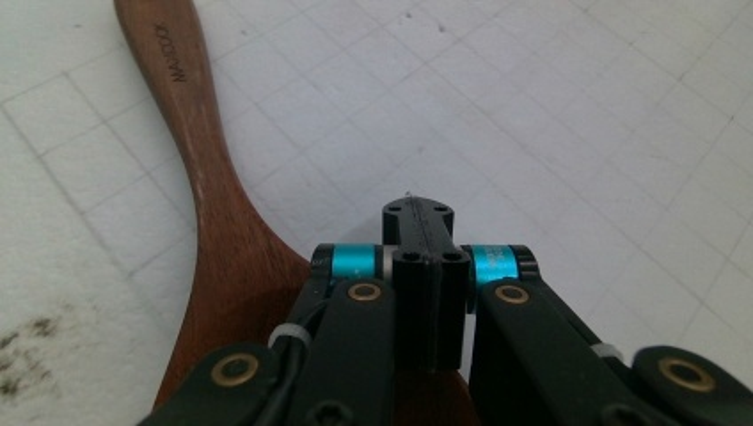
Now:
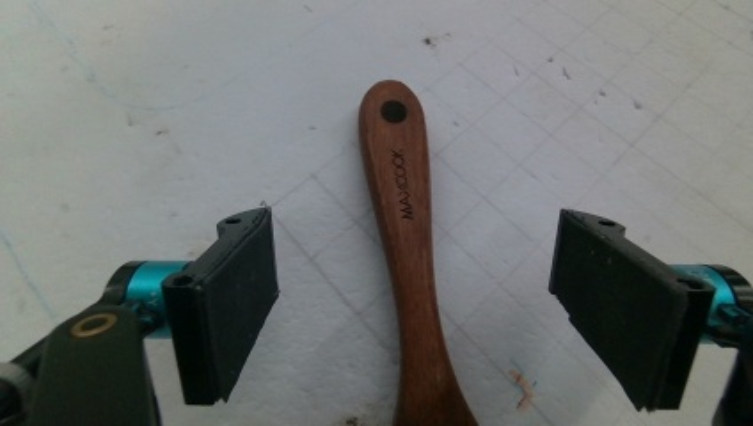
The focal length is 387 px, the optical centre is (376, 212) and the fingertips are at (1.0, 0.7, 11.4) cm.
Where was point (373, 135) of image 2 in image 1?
[130, 12]
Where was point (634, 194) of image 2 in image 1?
[417, 108]
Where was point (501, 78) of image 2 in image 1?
out of view
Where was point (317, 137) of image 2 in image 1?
[80, 35]
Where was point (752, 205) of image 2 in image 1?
[529, 124]
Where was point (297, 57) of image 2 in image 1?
out of view
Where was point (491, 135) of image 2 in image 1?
[279, 46]
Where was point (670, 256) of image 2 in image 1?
[439, 167]
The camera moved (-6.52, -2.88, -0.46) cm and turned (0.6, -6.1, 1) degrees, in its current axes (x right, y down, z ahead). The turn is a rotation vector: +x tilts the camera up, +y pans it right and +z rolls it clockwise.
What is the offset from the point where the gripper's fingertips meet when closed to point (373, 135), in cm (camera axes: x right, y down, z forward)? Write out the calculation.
In image 1: (130, 12)
Lens distortion: small
With the camera's turn undone = (130, 12) rotated by (-0.6, 6.1, -1) degrees = (182, 32)
Shift in x = 182 - 373 = -191 px
Pixels from centre = 182 - 376 = -194 px
Depth = (focal length * move right - pixels from centre * move ahead) / shift = (387 * (-6.52) - (-194) * (-0.46)) / (-191) = (-2523.24 - 89.24) / (-191) = -2612.48 / (-191) = 13.7 cm
Right of the camera = (x - centre x) * depth / focal length = (373 - 376) * 13.7 / 387 = -0.1 cm
Down from the camera = (y - centre y) * depth / focal length = (135 - 212) * 13.7 / 387 = -2.7 cm
Offset = (right, down, depth) - fingertips = (-0.1, -2.7, 13.7) - (1.0, 0.7, 11.4) = (-1.1, -3.4, 2.3) cm
Would closing now pinch that exact spot? no
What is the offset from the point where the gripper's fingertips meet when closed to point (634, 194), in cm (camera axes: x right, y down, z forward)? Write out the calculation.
In image 1: (417, 108)
Lens distortion: small
With the camera's turn undone = (417, 108) rotated by (-0.6, 6.1, -1) degrees = (457, 110)
Shift in x = 457 - 634 = -177 px
Pixels from centre = 457 - 376 = 81 px
Depth = (focal length * move right - pixels from centre * move ahead) / shift = (387 * (-6.52) - 81 * (-0.46)) / (-177) = (-2523.24 - (-37.26)) / (-177) = -2485.98 / (-177) = 14.0 cm
Right of the camera = (x - centre x) * depth / focal length = (634 - 376) * 14.0 / 387 = 9.3 cm
Down from the camera = (y - centre y) * depth / focal length = (194 - 212) * 14.0 / 387 = -0.7 cm
Offset = (right, down, depth) - fingertips = (9.3, -0.7, 14.0) - (1.0, 0.7, 11.4) = (8.3, -1.4, 2.6) cm
Would closing now pinch that exact spot? no
